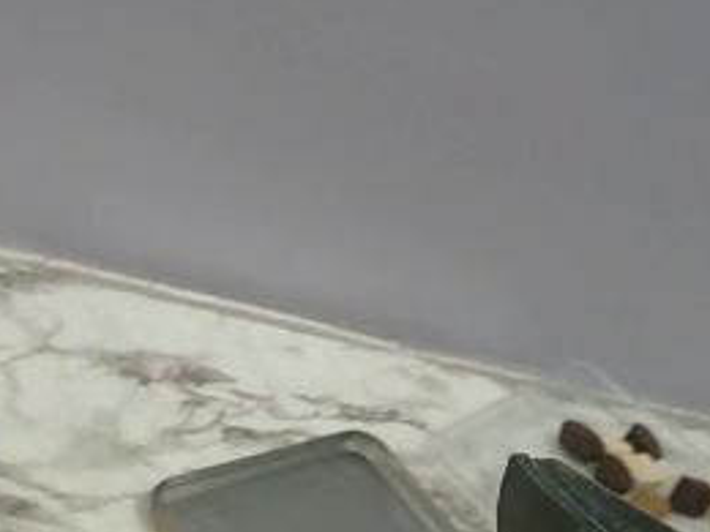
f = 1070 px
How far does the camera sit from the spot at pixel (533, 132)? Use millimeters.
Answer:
755
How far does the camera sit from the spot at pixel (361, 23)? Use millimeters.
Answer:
690
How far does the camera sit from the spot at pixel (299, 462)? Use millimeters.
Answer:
683
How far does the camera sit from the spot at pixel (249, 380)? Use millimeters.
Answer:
734
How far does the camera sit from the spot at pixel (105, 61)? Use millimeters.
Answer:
678
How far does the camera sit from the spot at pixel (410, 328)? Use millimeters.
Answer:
843
